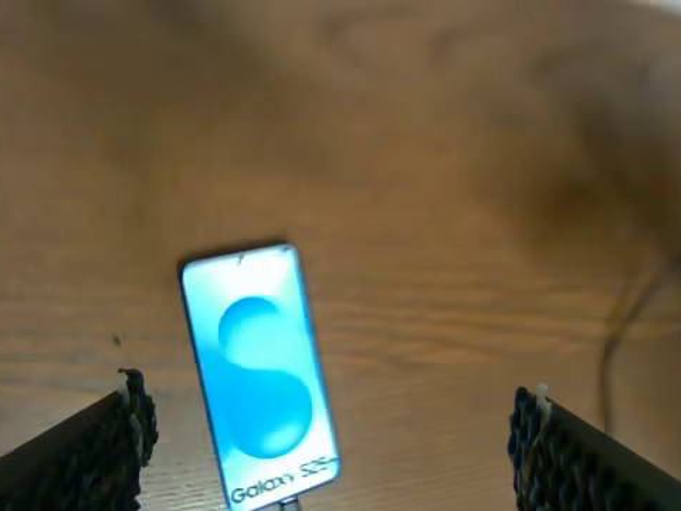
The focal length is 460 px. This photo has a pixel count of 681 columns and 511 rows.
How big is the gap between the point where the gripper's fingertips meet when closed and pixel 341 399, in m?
0.229

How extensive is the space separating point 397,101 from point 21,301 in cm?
27.9

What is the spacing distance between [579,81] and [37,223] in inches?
17.85

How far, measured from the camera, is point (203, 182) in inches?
11.40

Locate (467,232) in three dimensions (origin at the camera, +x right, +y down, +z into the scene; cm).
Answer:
(10.0, -1.8, 36.6)

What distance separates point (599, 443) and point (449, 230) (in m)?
0.292

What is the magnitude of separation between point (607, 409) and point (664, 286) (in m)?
0.141

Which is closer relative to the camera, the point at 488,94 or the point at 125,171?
the point at 125,171

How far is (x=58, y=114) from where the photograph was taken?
261 mm

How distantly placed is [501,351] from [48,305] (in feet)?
1.041

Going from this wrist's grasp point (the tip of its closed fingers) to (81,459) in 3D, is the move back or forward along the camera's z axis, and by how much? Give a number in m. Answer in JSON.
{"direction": "back", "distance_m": 0.019}

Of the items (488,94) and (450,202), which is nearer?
(450,202)

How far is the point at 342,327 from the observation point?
31.9 cm

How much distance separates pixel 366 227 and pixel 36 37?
23.1 cm

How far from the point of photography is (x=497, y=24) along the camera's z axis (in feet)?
1.297

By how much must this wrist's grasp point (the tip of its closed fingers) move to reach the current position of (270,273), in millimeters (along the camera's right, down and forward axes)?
(-42, -23, 196)

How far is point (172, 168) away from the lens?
0.928 ft

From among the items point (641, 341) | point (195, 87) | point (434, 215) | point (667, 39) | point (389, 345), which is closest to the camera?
point (195, 87)

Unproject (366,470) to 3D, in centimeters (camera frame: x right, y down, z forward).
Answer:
(1.8, 14.9, 31.7)

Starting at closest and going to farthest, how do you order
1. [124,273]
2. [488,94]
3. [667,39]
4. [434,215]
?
[124,273] < [434,215] < [488,94] < [667,39]

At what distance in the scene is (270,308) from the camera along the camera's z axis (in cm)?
29.0

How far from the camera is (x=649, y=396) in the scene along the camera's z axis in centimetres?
43.2

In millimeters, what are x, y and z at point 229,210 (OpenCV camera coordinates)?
(-71, -29, 295)

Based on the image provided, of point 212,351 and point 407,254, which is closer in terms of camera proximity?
point 212,351

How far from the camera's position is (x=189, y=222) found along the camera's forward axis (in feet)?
0.934

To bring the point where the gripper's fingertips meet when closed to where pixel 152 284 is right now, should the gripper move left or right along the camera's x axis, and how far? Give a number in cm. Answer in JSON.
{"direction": "left", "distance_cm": 11.0}

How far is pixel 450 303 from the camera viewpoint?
0.355m
